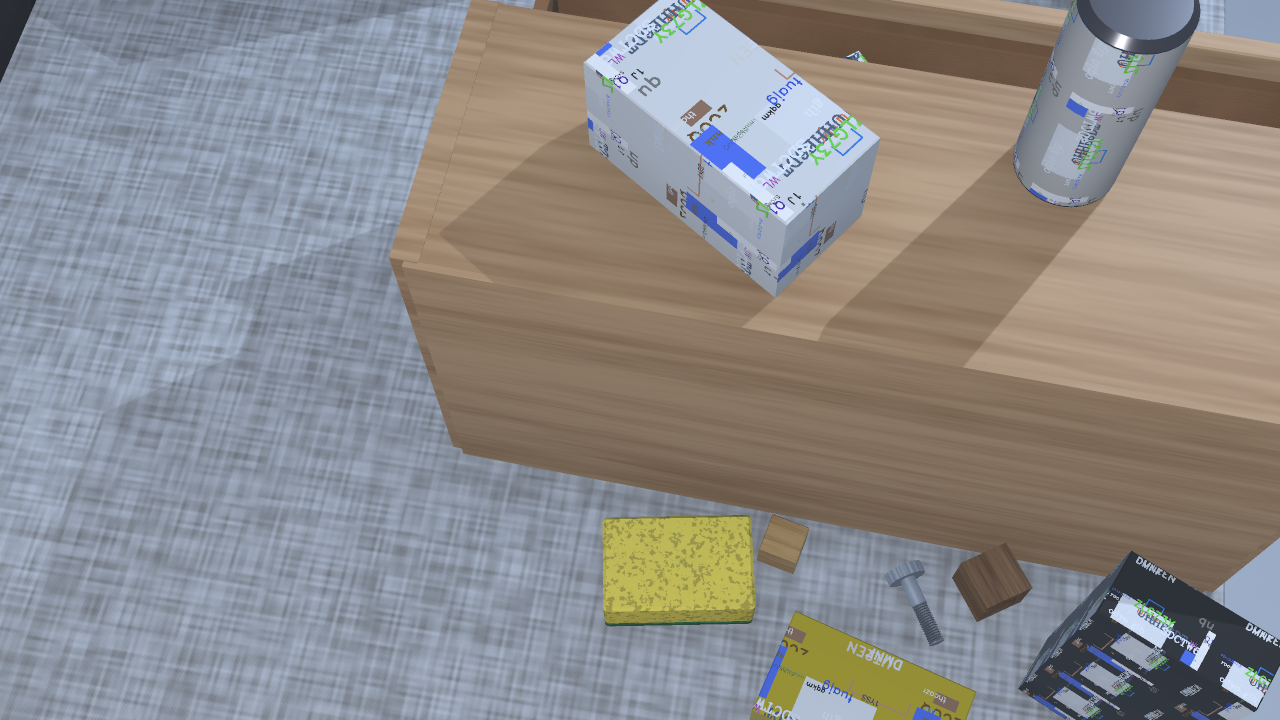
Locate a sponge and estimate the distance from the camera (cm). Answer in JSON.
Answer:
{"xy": [678, 570], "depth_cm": 88.5}

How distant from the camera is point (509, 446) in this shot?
92.8 cm

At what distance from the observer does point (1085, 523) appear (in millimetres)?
846

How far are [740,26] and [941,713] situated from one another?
415 mm

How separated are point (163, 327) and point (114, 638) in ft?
0.71

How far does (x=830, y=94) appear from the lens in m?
0.77

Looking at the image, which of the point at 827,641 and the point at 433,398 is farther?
the point at 433,398

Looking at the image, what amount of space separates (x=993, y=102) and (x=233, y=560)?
0.54 m

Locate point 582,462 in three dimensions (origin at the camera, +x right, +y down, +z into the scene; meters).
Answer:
(-0.037, 0.065, 0.927)

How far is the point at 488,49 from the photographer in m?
0.78

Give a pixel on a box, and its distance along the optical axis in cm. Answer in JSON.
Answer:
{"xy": [728, 139], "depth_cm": 67.3}

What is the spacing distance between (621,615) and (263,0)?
566 millimetres

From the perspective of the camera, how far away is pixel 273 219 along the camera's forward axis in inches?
40.82

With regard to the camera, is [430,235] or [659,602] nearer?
[430,235]

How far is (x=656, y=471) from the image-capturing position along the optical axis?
0.91 metres

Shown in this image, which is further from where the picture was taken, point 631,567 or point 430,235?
point 631,567

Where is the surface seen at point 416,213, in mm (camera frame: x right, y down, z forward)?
(-114, -75, 740)

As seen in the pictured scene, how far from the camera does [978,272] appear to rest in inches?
28.46

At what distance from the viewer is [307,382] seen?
0.98 metres
